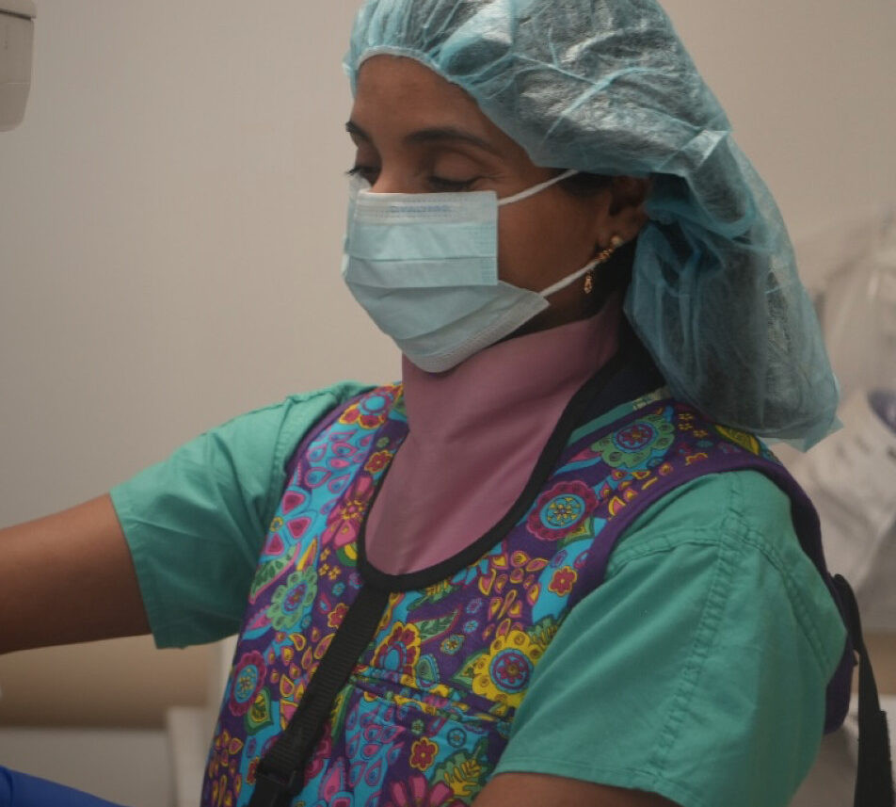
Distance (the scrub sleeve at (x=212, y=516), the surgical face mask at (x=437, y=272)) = 26.7 centimetres
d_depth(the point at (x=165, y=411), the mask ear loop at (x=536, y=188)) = 57.0 centimetres
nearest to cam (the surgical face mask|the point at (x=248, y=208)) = the surgical face mask
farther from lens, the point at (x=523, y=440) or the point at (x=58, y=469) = the point at (x=58, y=469)
